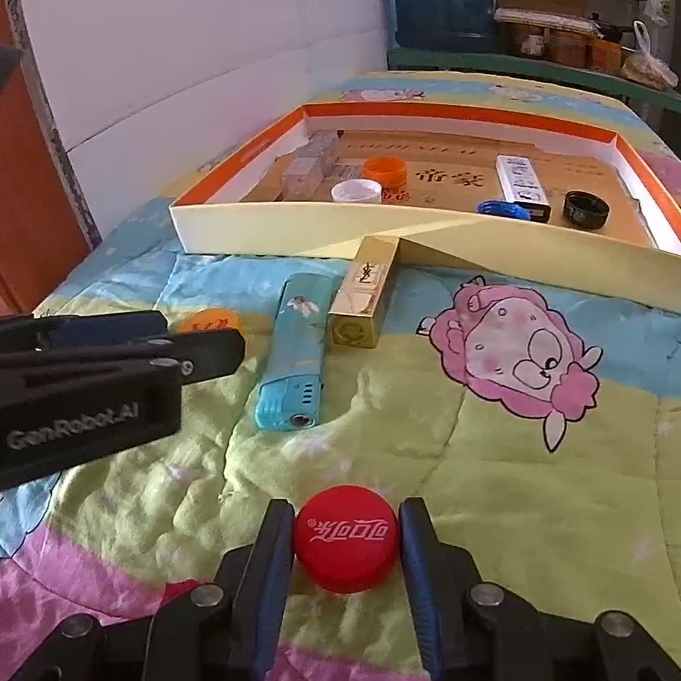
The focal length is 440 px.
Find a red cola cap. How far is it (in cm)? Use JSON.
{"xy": [345, 545], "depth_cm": 11.2}
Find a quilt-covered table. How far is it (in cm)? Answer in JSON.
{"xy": [602, 470], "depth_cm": 13.3}
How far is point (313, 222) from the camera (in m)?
0.207
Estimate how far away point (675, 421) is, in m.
0.142
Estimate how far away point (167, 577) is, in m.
0.125
